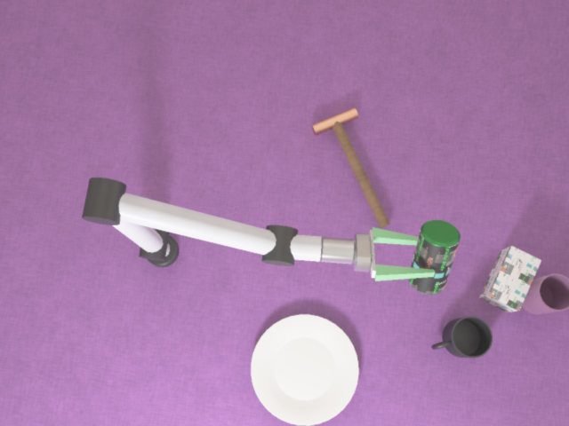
**Compare the can at pixel x=435, y=255 with the hammer at pixel x=353, y=159: which one is closer to the camera?**
the can

**I'd like the distance from the camera to point x=140, y=226.**
~3.6ft

**What's the z-distance of the plate at pixel x=304, y=369 from the camera?**
~4.5ft

**Who is nearer to the camera, the mug at pixel x=466, y=337 or point x=418, y=244?**
point x=418, y=244

**For this image, determine the depth of point x=379, y=414.**
~4.4ft

**Please tell me the depth of point x=427, y=243 as seen from the camera.**
~3.3ft

